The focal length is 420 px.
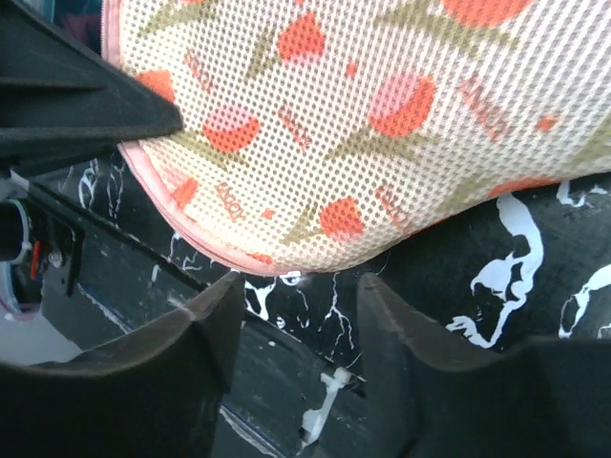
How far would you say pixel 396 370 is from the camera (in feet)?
0.257

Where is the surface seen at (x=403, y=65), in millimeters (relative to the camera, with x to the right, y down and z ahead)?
(34, -57, 144)

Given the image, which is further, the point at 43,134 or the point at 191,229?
the point at 191,229

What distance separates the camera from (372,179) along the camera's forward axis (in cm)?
15.8

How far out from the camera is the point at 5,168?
0.186 metres

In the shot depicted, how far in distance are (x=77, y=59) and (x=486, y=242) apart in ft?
0.642

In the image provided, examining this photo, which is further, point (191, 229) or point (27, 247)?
point (27, 247)

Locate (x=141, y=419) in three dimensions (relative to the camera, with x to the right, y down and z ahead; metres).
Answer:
(-0.025, 0.029, 0.063)

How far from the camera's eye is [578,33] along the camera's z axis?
0.121 meters

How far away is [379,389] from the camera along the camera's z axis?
100mm

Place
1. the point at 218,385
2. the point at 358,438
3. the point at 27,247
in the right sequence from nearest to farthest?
the point at 218,385
the point at 358,438
the point at 27,247

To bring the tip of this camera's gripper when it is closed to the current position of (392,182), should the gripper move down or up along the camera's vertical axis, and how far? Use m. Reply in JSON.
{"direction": "up", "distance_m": 0.036}

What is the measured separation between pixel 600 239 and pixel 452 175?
0.219ft

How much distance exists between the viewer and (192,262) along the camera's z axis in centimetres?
29.6

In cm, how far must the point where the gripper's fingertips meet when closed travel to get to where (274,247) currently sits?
3.6

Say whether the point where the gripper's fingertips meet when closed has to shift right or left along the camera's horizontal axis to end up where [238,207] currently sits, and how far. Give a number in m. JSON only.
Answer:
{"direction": "left", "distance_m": 0.028}

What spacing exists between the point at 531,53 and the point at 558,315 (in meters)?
0.103

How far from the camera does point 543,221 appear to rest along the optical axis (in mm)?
166

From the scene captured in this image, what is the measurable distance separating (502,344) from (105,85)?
0.209 meters

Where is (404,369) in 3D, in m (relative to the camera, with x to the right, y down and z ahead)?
(0.018, 0.025, 0.072)

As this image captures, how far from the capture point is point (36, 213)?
42.5 centimetres

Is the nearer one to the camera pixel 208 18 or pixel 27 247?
pixel 208 18

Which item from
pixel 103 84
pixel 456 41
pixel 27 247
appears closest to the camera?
pixel 456 41

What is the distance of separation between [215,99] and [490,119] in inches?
4.63

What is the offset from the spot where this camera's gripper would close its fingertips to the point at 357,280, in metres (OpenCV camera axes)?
(0.030, 0.008, 0.069)

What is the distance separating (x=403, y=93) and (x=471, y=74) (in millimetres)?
23

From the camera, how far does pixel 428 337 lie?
3.35 inches
